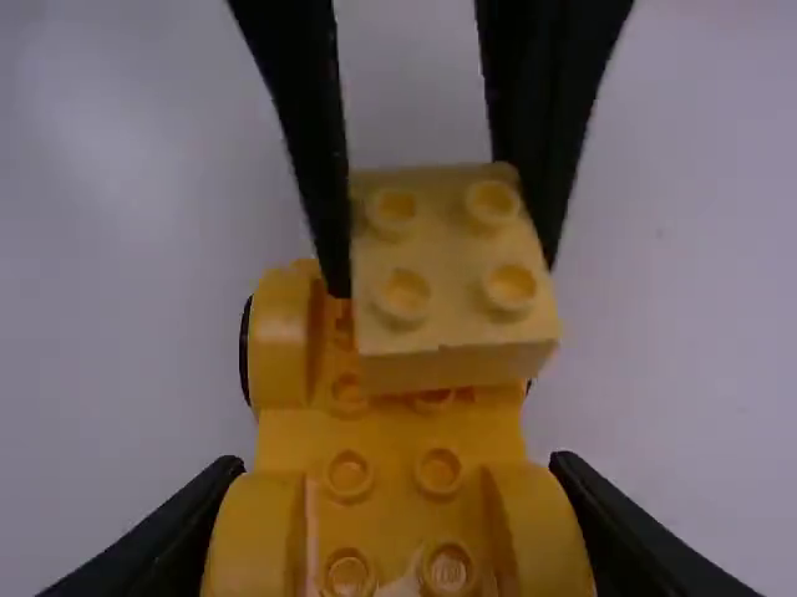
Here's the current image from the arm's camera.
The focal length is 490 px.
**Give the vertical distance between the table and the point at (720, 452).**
0.000 m

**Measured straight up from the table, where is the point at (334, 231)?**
0.053 m

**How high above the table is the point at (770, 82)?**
0.000 m

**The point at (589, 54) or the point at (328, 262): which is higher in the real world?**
the point at (589, 54)

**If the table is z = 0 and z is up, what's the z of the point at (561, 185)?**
0.059 m

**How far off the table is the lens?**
0.110 m

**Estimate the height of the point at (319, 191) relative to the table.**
0.060 m

